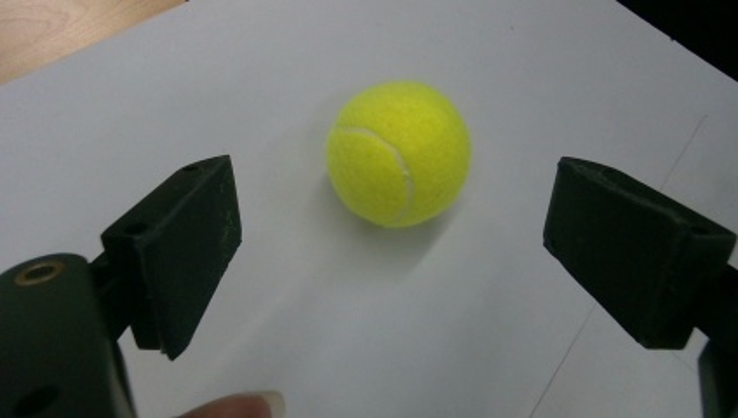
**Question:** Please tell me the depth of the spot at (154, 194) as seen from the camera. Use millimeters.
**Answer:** Looks like 79 mm.

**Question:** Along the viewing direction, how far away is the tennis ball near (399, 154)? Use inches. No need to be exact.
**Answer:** That's 6 in.

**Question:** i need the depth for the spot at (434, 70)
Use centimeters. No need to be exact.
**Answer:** 25 cm, roughly.

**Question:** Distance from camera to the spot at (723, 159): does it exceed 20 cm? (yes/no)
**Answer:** Yes.

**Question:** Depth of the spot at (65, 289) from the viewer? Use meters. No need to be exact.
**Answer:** Around 0.06 m.

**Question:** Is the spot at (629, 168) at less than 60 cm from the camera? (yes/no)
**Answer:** Yes.

